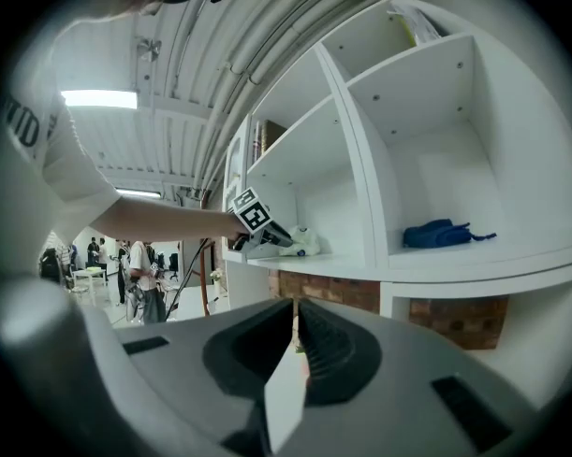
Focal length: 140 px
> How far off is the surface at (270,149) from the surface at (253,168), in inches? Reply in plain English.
As the crow flies, the surface at (253,168) to the surface at (270,149) is 4.4 inches.
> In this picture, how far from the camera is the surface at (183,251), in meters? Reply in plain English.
The range from the camera to the surface at (183,251) is 2.160 meters.
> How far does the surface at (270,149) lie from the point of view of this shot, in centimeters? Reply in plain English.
The estimated depth of the surface at (270,149) from the camera is 36.9 centimeters.
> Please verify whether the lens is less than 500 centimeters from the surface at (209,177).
Yes.
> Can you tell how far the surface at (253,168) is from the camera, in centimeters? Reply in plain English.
In camera coordinates, the surface at (253,168) has a depth of 45.6 centimeters.
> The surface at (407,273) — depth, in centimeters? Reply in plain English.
In camera coordinates, the surface at (407,273) has a depth of 12.0 centimeters.
